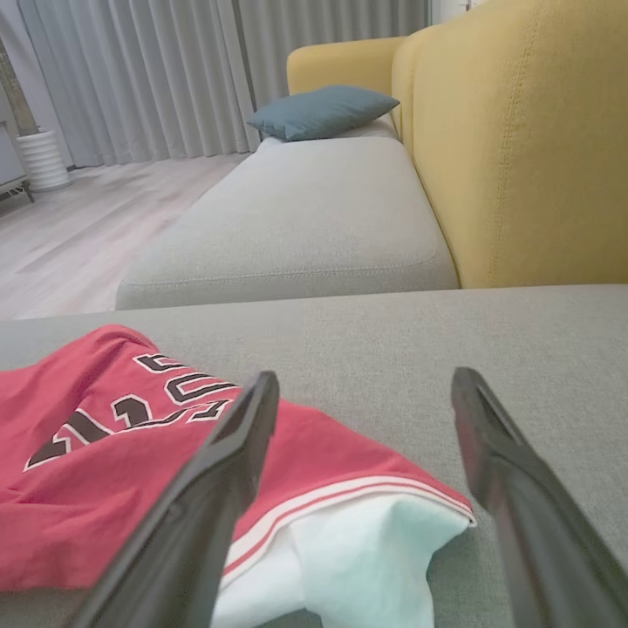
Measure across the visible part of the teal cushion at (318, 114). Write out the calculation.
Actual span ~ 51.6 cm
Endpoints: (260, 130), (387, 96)
Span in pixels = sqrt((387 - 260)**2 + (130 - 96)**2) = 131 px
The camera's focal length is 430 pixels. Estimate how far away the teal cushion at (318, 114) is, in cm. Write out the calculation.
Depth = focal length * actual span / span in pixels = 430 * 51.6 / 131 = 169.4 cm
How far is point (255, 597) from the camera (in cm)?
18.9
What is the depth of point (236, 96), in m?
3.370
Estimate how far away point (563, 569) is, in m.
0.061
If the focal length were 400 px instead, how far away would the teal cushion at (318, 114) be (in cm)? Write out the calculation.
Depth = focal length * actual span / span in pixels = 400 * 51.6 / 131 = 157.6 cm
